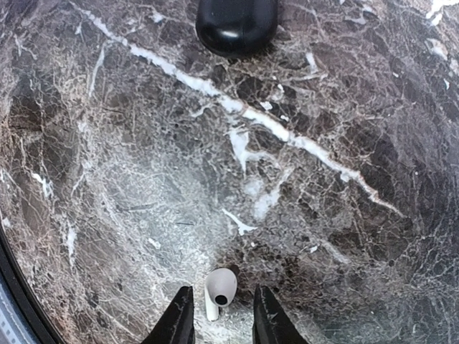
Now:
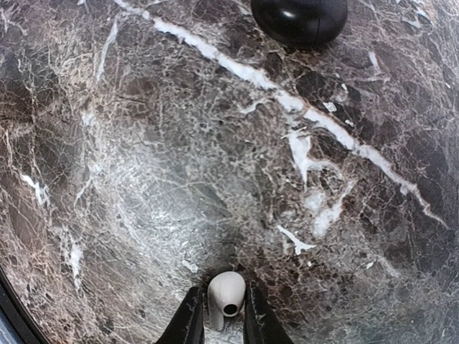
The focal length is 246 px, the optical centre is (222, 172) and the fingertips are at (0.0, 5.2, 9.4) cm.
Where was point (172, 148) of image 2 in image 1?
[141, 147]
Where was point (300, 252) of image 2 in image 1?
[243, 233]
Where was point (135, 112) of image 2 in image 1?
[116, 121]
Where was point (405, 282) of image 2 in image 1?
[357, 269]
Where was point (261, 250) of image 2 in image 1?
[209, 230]
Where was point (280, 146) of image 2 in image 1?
[222, 142]
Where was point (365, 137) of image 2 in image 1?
[300, 129]
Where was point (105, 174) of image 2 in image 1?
[94, 170]
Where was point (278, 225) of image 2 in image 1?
[222, 208]
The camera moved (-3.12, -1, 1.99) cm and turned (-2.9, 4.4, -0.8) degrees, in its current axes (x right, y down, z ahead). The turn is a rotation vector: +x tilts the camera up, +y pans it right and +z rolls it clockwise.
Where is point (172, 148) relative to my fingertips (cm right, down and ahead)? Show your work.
In image 1: (141, 147)
Lens distortion: small
Corrected for the turn = (141, 147) rotated by (2.9, -4.4, 0.8) degrees = (119, 132)
Shift in x = 119 - 172 = -53 px
Pixels from centre = 119 - 222 = -103 px
Depth = (focal length * move right - pixels from centre * move ahead) / shift = (246 * (-3.12) - (-103) * 1.99) / (-53) = (-767.52 - (-204.97)) / (-53) = -562.55 / (-53) = 10.6 cm
Right of the camera = (x - centre x) * depth / focal length = (172 - 222) * 10.6 / 246 = -2.2 cm
Down from the camera = (y - centre y) * depth / focal length = (148 - 172) * 10.6 / 246 = -1.0 cm
From the fingertips = (right, down, depth) - fingertips = (-2.2, -1.0, 10.6) - (0.0, 5.2, 9.4) = (-2.2, -6.2, 1.2) cm
Between the fingers? no
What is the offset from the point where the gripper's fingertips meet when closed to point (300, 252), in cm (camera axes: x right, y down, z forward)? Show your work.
In image 1: (243, 233)
Lens distortion: small
Corrected for the turn = (243, 233) rotated by (2.9, -4.4, 0.8) degrees = (223, 220)
Shift in x = 223 - 300 = -77 px
Pixels from centre = 223 - 222 = 1 px
Depth = (focal length * move right - pixels from centre * move ahead) / shift = (246 * (-3.12) - 1 * 1.99) / (-77) = (-767.52 - 1.99) / (-77) = -769.51 / (-77) = 10.0 cm
Right of the camera: about 3.4 cm
Down from the camera: about 3.5 cm
From the fingertips = (right, down, depth) - fingertips = (3.4, 3.5, 10.0) - (0.0, 5.2, 9.4) = (3.4, -1.7, 0.6) cm
Between the fingers? maybe
